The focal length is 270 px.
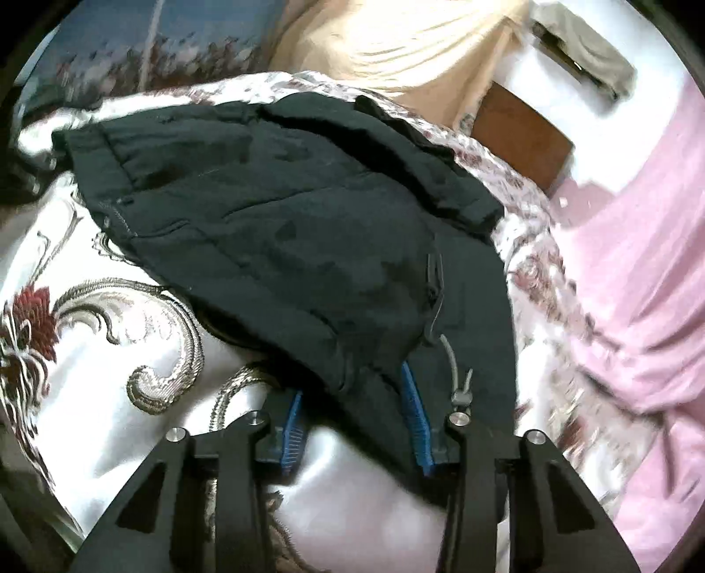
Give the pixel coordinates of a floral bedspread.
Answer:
(110, 331)

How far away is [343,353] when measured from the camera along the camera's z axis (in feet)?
0.374

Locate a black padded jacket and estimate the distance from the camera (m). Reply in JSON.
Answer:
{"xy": [264, 211], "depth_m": 0.162}

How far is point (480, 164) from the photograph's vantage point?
86.4 cm

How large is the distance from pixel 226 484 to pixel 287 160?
0.970ft

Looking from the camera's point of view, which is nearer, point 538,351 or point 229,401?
point 229,401

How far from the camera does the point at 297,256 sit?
139 millimetres

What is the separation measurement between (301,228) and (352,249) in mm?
34

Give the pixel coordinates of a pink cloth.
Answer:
(638,264)

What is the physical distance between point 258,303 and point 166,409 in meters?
0.056

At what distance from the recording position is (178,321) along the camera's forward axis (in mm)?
85

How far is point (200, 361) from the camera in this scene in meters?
0.082

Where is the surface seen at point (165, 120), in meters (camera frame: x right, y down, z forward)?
(-0.211, -0.201, 0.200)

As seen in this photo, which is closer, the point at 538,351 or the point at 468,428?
the point at 468,428

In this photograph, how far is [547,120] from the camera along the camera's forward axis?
3.782 feet

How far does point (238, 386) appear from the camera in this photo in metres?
0.087

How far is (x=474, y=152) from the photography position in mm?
1210

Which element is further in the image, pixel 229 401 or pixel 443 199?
pixel 443 199

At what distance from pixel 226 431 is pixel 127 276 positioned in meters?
0.073

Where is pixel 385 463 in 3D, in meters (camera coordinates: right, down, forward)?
(0.013, 0.068, 0.097)
